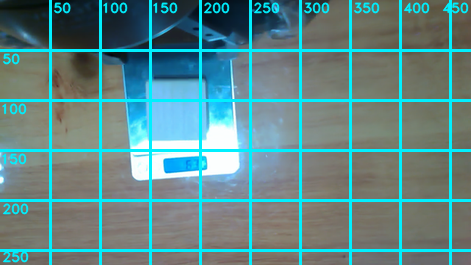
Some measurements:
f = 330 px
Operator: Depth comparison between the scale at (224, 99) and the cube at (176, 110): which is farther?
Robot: the scale
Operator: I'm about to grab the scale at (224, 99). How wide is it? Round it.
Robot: 10 cm
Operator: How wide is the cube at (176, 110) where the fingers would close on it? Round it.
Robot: 5 cm
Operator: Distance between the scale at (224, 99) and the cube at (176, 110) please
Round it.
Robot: 7 cm
